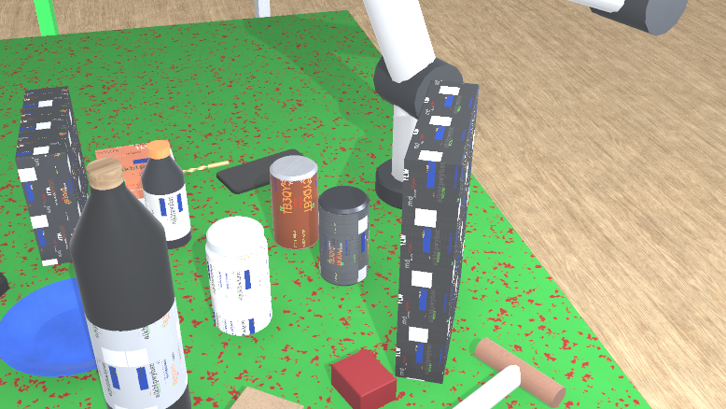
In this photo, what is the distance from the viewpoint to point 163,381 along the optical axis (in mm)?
808

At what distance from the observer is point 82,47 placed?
5.818 ft

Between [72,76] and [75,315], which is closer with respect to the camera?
[75,315]

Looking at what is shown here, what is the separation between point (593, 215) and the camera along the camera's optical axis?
2.39 metres

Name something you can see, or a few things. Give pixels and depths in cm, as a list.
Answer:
- bottle (130, 308): 74.4 cm
- can (295, 202): 108.4 cm
- block (363, 382): 87.0 cm
- jar (239, 275): 92.3 cm

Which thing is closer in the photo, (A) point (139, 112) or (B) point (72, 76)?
(A) point (139, 112)

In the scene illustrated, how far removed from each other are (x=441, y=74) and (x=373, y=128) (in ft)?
1.14

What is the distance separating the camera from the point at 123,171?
1.28 metres

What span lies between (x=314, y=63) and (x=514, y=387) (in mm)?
996

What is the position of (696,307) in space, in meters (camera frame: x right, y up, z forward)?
(0.846, -0.261, 2.030)

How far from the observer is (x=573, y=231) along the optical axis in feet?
7.59

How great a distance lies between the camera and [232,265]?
0.92 m

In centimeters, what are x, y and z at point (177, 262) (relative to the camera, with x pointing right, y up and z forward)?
(-25.8, -8.1, 110.5)

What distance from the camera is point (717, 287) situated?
2102 millimetres

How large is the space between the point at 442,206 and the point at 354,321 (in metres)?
0.28

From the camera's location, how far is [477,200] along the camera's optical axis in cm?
124.9

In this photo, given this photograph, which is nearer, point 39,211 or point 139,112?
point 39,211

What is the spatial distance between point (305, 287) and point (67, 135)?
1.258ft
